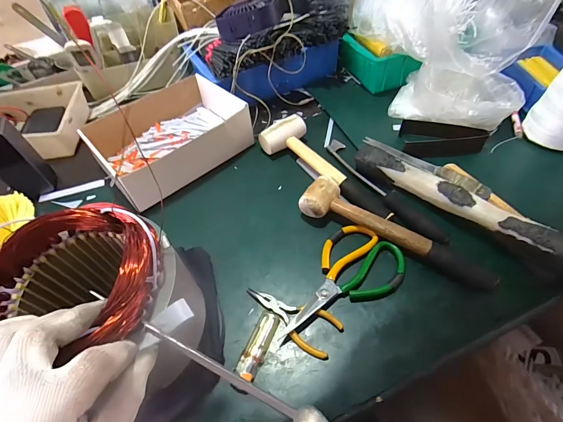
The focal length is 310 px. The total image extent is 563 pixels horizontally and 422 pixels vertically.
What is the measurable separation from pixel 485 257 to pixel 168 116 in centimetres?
60.1

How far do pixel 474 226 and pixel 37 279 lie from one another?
0.490 meters

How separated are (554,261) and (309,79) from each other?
55.2 cm

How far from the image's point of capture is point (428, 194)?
0.437 metres

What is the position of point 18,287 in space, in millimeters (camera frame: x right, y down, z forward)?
(-223, 65, 267)

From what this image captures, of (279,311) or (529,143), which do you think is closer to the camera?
(279,311)

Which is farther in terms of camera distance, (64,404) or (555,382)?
(555,382)

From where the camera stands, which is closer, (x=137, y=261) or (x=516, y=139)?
(x=137, y=261)

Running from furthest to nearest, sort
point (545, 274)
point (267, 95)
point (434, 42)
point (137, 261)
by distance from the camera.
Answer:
point (267, 95), point (434, 42), point (545, 274), point (137, 261)

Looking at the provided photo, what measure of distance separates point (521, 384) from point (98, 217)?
75.8cm

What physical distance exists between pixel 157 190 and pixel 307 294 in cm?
28.6

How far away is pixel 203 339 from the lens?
0.352 meters

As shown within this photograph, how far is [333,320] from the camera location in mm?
367

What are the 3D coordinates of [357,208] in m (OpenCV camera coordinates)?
(0.106, -0.003, 0.438)

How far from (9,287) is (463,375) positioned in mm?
1039

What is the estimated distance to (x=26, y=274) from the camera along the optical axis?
0.897 feet

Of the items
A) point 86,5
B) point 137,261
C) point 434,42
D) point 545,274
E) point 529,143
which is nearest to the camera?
point 137,261

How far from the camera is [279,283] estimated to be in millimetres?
414

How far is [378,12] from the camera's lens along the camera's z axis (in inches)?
22.68

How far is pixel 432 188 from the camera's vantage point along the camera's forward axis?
1.426 ft

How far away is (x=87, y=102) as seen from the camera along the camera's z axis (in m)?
0.698

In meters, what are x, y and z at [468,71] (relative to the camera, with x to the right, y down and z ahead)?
(0.305, -0.227, 0.512)

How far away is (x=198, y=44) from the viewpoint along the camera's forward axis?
654 mm
